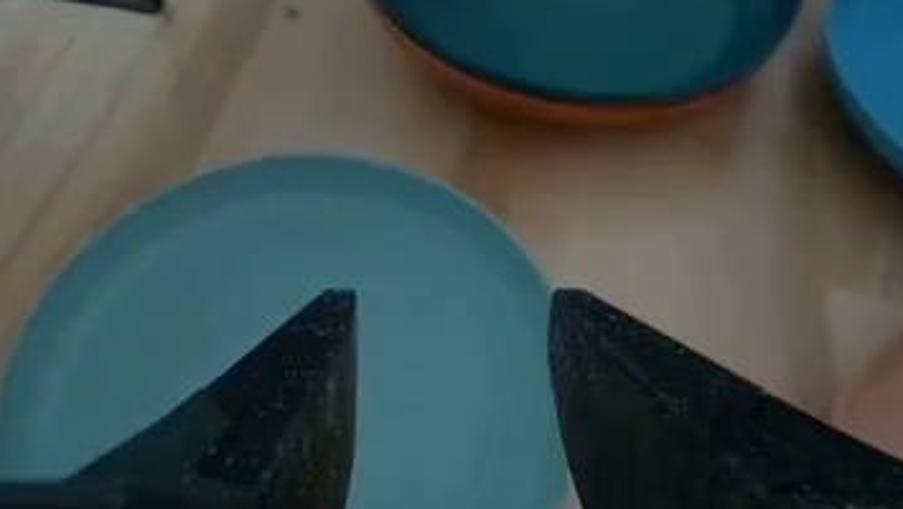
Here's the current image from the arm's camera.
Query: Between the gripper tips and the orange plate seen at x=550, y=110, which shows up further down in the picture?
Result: The gripper tips.
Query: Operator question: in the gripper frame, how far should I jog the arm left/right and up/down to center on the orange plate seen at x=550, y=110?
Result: 5.4 cm to the right, then 2.7 cm down.
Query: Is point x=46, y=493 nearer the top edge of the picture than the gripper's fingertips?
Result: Nope.
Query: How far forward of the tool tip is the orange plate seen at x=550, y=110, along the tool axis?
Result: 22.9 cm.
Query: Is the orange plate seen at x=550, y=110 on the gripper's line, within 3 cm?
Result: Nope.
